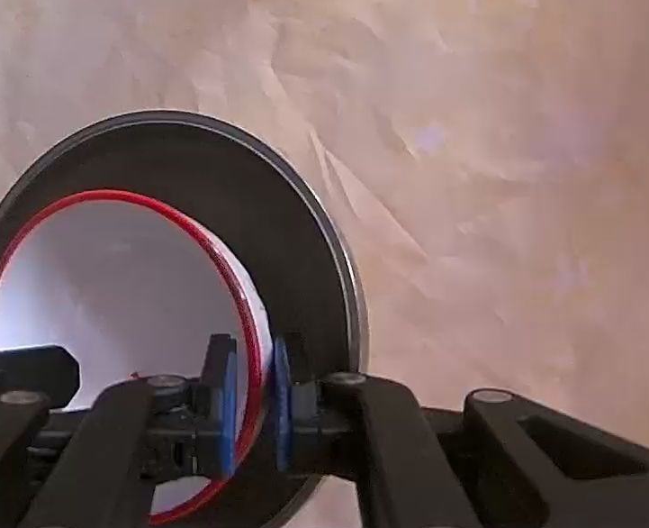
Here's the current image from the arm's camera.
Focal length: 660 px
Can you tell how far the surface at column 57, row 243 is from the camera, in centimeters? 16.4cm
I'd like to know the distance between the surface at column 252, row 231 and the surface at column 441, row 501. Use centimeters. 10.6cm
What is the distance between the camera and the surface at column 252, row 231, in centimeters? 16.3cm
Checking: how far is the surface at column 425, row 401 from my camera right now, in centimeters? 19.7cm
